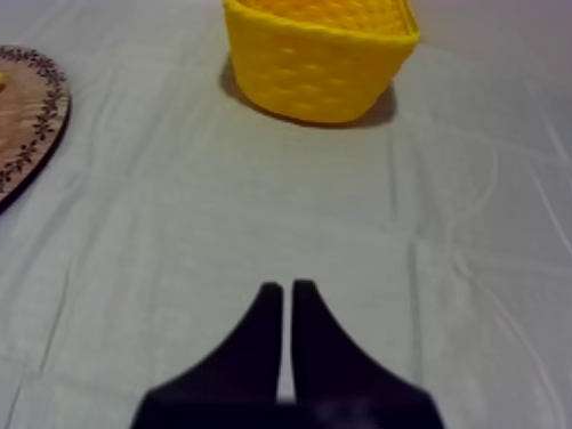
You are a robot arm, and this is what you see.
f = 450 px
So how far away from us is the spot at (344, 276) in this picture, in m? around 0.32 m
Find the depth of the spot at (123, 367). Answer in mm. around 244 mm
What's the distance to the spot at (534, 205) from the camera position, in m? around 0.41 m
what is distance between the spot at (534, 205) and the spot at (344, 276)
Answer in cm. around 24 cm
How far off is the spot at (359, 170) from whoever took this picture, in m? around 0.39 m
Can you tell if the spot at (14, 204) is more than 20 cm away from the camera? yes
